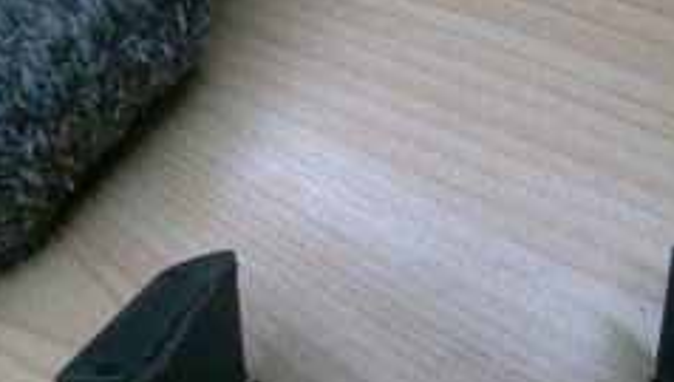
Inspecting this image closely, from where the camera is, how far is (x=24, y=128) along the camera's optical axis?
0.108 metres

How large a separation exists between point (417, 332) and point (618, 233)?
4.6 centimetres

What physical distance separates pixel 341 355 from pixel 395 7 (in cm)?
9.0

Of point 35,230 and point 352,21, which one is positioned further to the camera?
point 352,21

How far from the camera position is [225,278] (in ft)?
0.284

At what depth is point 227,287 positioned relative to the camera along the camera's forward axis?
87 mm

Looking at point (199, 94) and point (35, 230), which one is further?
point (199, 94)

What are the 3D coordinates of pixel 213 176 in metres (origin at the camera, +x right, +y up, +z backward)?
(-0.025, 0.003, -0.134)

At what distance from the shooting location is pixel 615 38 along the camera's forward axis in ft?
0.478

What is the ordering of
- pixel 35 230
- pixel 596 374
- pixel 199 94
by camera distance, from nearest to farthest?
pixel 596 374 < pixel 35 230 < pixel 199 94

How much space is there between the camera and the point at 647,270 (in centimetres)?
11.3

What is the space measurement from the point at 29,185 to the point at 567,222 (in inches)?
3.98

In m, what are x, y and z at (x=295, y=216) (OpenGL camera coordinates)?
(-0.008, -0.005, -0.127)

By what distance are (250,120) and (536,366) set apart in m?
0.081

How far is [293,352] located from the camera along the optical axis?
0.111 m

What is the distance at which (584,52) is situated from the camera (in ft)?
0.473

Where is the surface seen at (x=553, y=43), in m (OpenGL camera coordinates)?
(0.052, 0.035, -0.146)

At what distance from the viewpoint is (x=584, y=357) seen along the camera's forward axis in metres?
0.105

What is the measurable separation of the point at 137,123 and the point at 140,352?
3.43 inches

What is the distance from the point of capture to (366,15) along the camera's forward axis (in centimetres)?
15.7

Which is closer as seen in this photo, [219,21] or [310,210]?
[310,210]

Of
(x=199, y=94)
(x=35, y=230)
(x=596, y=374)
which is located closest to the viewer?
(x=596, y=374)

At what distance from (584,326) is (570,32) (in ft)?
0.249
